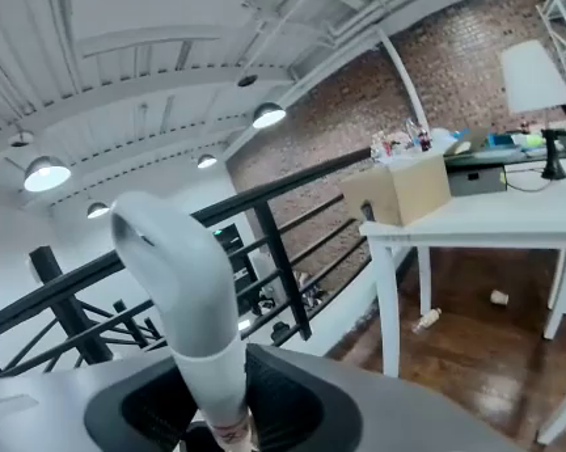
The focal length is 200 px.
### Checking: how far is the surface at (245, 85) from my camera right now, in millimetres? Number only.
2553

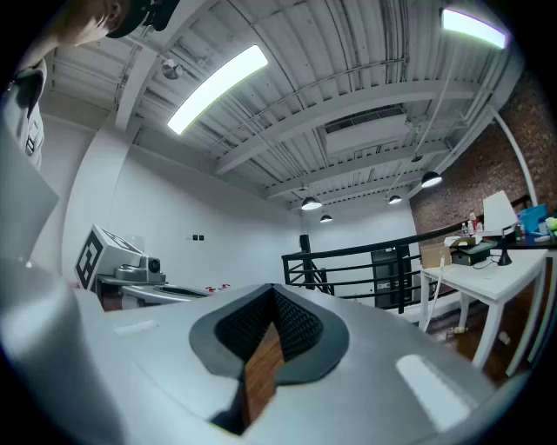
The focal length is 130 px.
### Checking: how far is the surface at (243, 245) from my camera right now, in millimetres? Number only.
2999

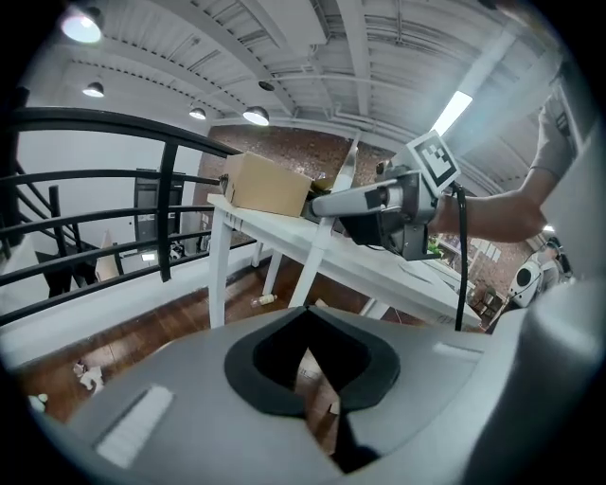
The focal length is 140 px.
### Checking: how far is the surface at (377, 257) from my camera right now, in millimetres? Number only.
360

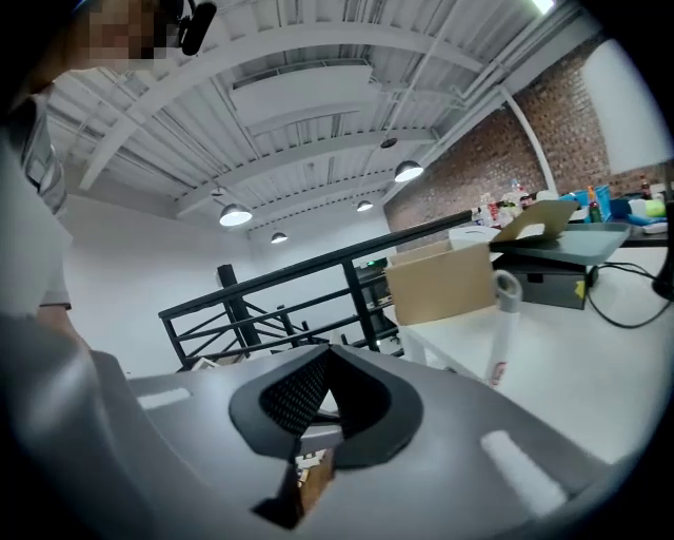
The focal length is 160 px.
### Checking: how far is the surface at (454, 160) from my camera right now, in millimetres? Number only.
2468

